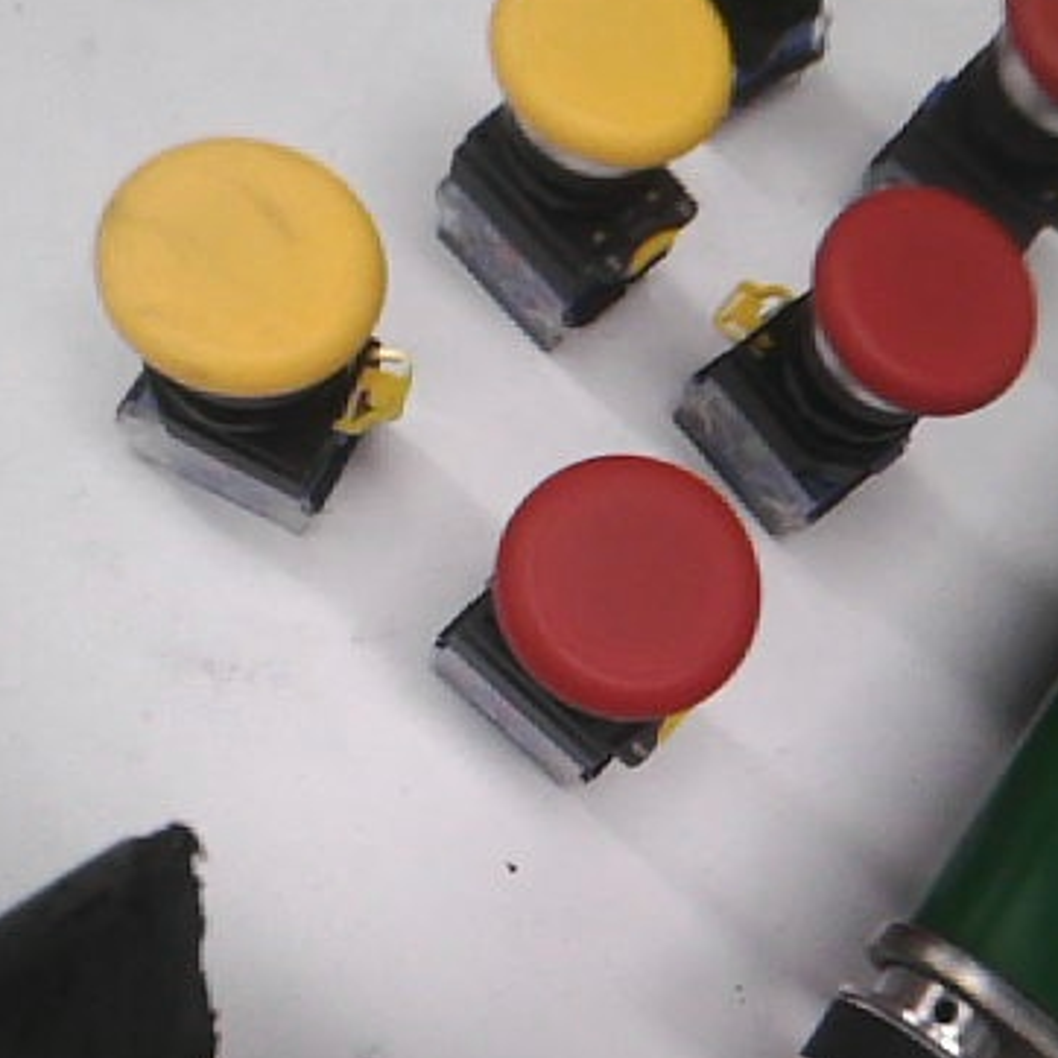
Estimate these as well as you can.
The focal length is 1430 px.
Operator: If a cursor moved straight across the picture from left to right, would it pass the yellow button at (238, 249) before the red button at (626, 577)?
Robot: Yes
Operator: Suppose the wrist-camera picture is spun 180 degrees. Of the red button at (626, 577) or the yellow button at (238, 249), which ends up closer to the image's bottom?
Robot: The yellow button
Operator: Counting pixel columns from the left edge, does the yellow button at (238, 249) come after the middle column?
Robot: No
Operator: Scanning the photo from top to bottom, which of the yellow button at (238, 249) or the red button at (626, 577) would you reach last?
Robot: The red button
